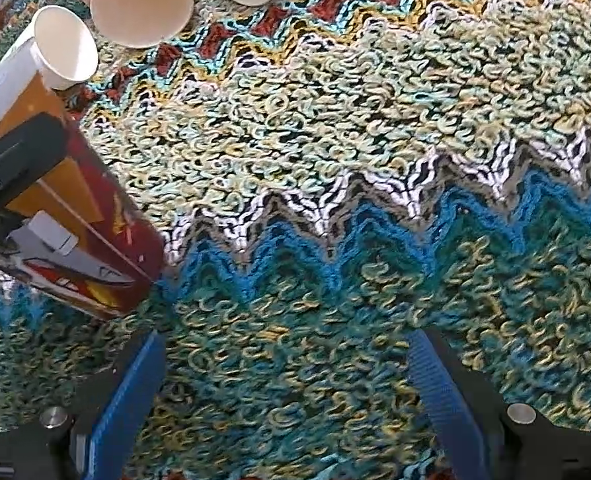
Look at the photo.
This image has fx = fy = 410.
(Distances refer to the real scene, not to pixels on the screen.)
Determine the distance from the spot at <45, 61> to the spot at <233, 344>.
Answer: ~23.9 cm.
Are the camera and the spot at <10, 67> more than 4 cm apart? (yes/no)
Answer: Yes.
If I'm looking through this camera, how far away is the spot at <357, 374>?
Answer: ~16.5 cm.
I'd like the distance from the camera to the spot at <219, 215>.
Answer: ~20.7 cm.
